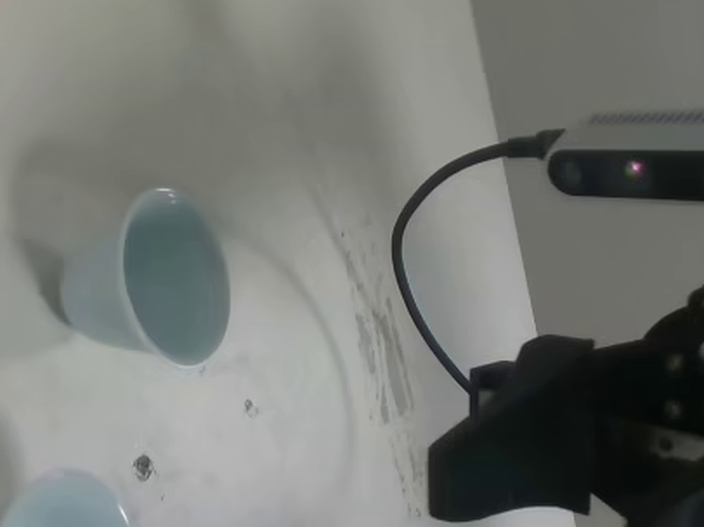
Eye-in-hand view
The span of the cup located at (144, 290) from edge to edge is 5.2 centimeters.
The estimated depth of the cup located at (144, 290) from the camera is 36.4 centimeters.
